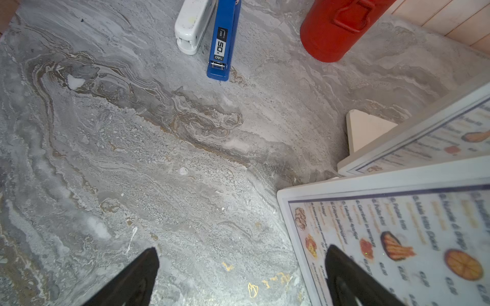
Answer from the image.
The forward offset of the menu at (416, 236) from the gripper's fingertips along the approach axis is 1.4 cm.
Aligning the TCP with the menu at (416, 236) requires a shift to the right.
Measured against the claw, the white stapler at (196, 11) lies left.
